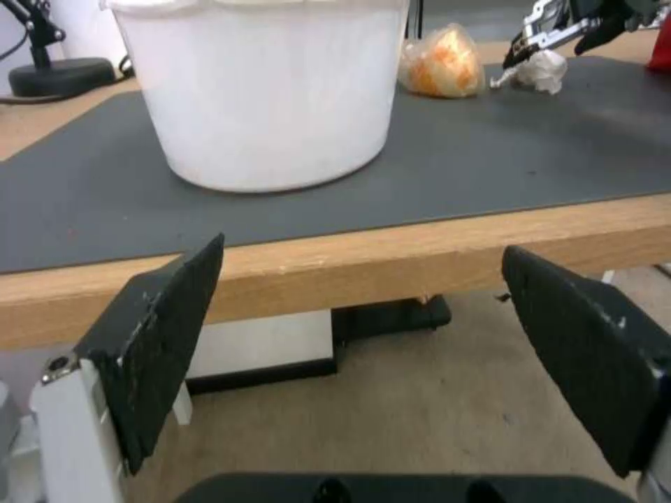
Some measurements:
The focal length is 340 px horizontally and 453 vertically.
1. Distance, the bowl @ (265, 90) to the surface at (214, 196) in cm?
7.3 cm
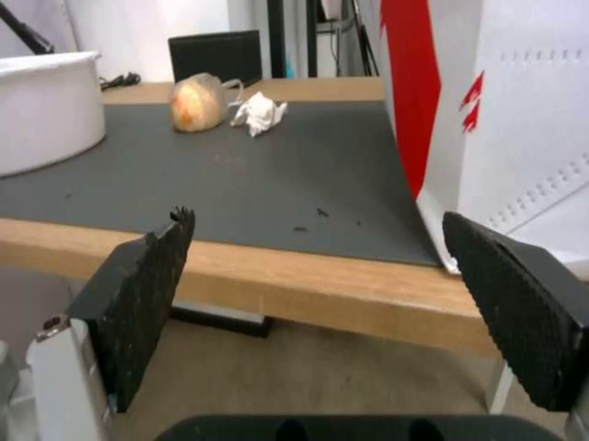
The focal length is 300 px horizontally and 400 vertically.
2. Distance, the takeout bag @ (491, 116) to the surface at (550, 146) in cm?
3.1 cm
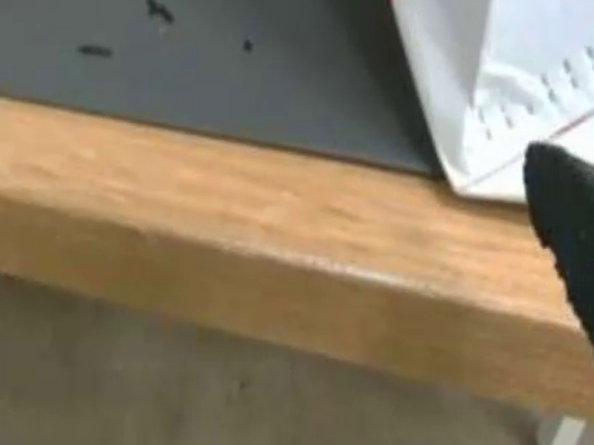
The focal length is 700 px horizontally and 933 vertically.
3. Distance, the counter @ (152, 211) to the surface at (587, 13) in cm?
10.8 cm
